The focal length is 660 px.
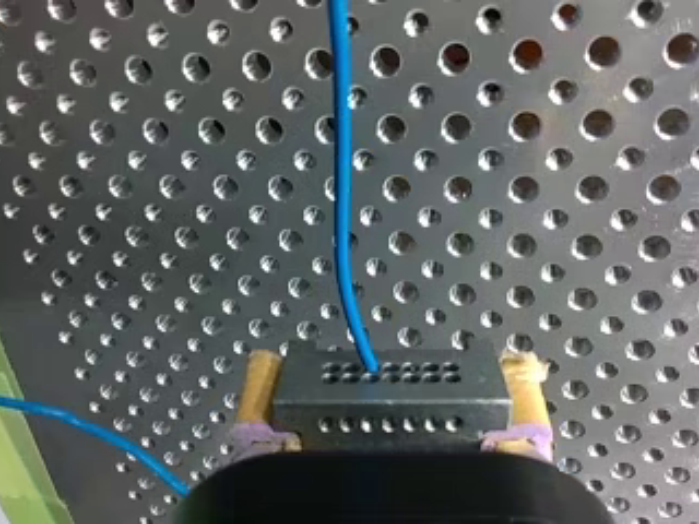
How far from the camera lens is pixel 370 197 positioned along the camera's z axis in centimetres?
21.6

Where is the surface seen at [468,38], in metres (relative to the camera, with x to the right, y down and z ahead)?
(0.033, -0.062, 0.184)

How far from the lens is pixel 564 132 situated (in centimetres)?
19.0

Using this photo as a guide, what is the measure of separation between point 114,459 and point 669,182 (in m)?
0.28

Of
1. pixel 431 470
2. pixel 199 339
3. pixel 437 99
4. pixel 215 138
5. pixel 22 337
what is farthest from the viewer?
pixel 22 337

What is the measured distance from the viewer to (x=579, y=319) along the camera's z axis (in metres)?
0.22

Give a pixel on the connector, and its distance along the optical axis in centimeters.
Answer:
(387,398), 11.0 centimeters

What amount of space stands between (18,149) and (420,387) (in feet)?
0.63

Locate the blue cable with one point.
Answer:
(341,197)

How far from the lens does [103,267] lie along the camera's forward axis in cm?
26.1

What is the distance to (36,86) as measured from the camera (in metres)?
0.23

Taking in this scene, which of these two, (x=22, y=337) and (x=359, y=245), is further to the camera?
(x=22, y=337)

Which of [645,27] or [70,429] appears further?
[70,429]

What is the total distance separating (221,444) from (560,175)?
193 mm

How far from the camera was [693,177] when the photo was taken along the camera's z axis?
0.19 meters

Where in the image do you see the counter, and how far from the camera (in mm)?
(630,219), 200 mm

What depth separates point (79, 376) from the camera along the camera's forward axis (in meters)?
0.30

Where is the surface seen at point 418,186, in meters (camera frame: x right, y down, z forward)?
(0.022, -0.024, 0.210)

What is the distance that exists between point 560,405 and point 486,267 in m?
0.06

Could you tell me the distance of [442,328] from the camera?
0.24 metres
